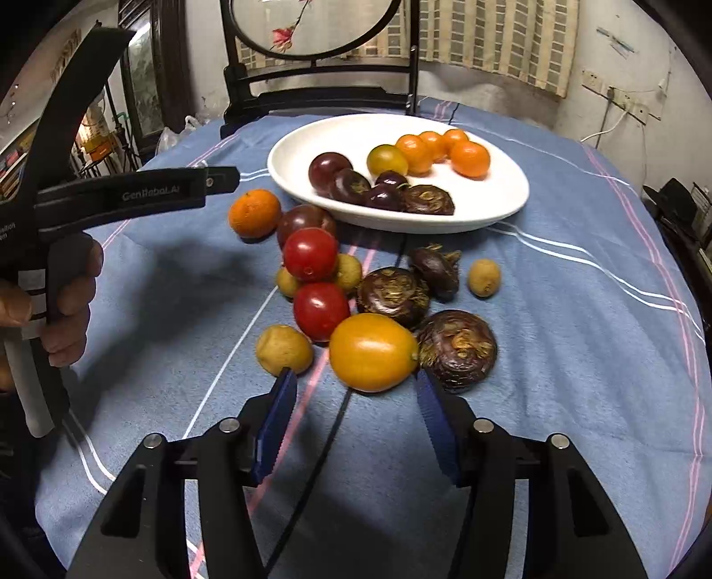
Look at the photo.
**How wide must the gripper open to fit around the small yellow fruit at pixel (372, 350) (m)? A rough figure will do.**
0.04 m

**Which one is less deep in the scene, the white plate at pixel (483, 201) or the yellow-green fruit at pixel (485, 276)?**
Should be the yellow-green fruit.

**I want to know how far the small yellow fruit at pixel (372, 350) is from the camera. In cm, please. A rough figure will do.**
About 11 cm from the camera.

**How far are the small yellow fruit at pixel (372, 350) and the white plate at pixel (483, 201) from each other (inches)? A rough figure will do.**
It's about 8 in.

